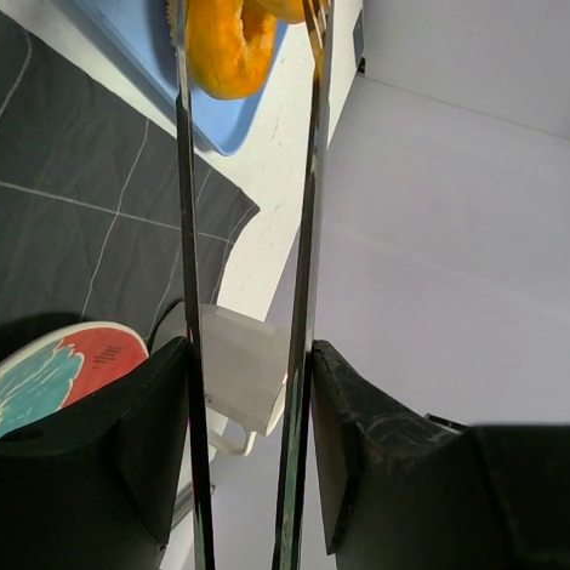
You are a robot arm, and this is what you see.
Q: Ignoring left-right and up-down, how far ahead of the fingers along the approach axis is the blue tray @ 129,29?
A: 5.9 in ahead.
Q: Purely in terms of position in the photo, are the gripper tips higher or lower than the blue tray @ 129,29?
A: The gripper tips are lower in the photo.
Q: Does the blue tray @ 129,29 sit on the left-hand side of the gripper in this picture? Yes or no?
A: Yes.
